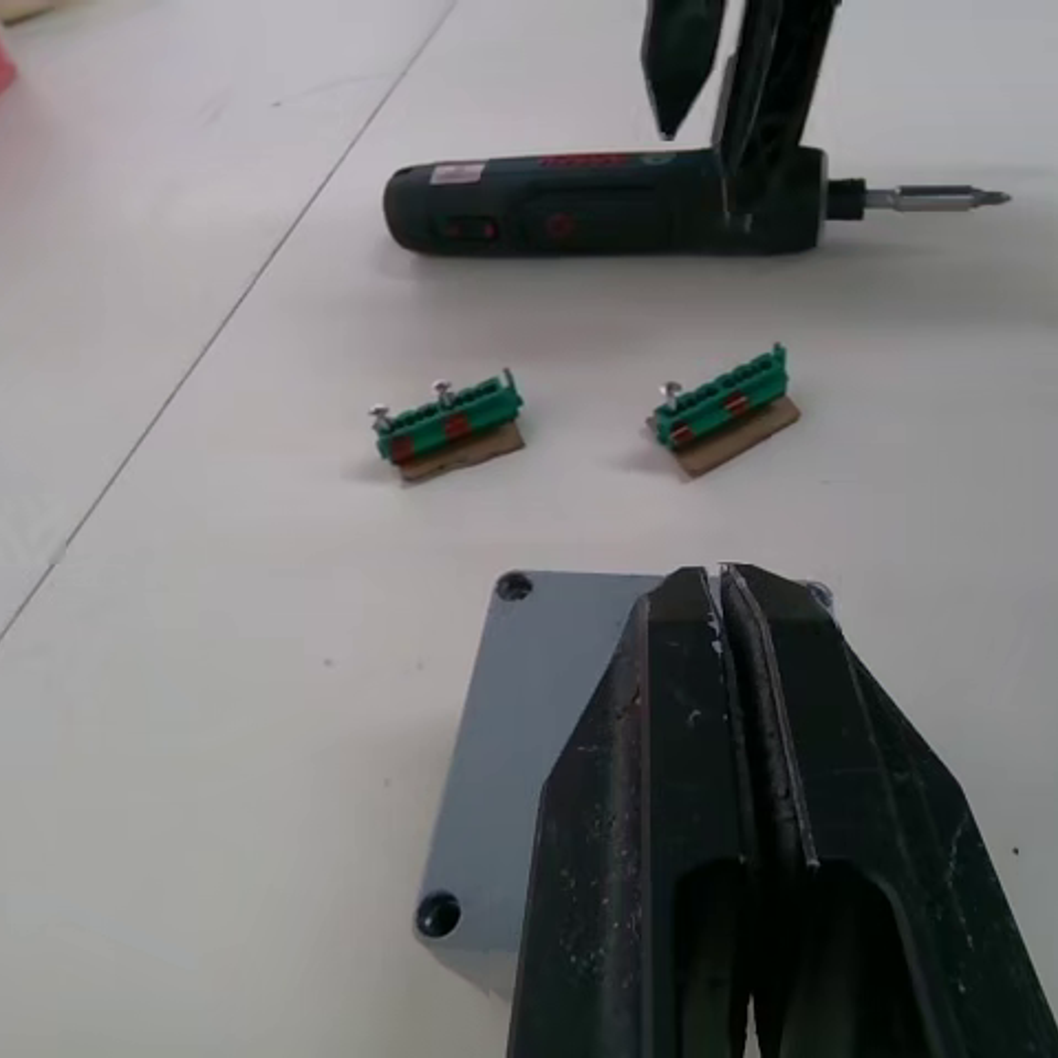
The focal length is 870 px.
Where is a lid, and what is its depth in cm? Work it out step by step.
Position in the image: (514, 737)
Edges: (443, 950), (581, 573)
Span in the image = √((581 − 443)² + (950 − 573)²) = 401 px
Actual span ≈ 7.4 cm
Depth = focal length × actual span ÷ span in the image = 870 × 7.4 ÷ 401 = 16.1 cm
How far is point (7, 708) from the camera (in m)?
0.241
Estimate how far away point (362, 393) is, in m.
0.305
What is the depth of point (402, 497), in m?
0.276
